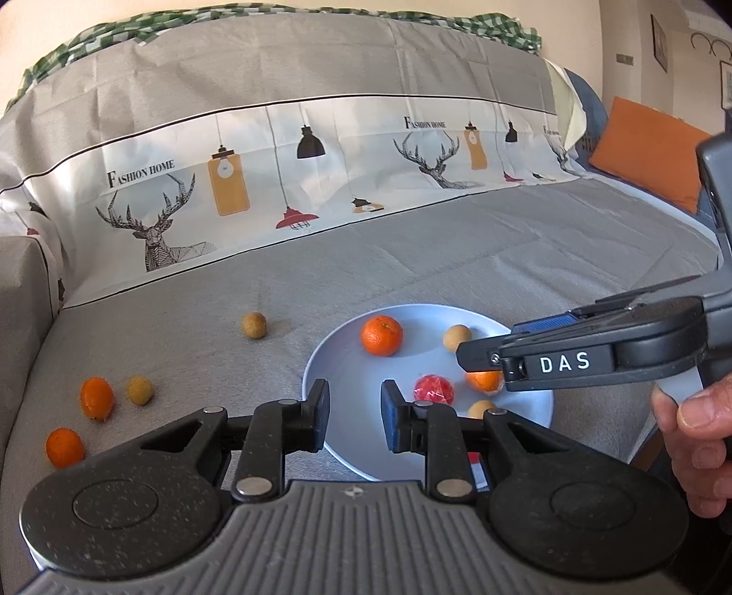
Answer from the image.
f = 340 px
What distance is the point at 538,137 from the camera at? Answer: 0.897 m
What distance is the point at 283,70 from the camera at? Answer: 0.538 m
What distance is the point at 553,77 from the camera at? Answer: 0.895 m
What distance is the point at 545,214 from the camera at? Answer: 0.618 m
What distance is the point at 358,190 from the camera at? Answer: 0.669 m
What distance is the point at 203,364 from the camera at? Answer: 0.312 m
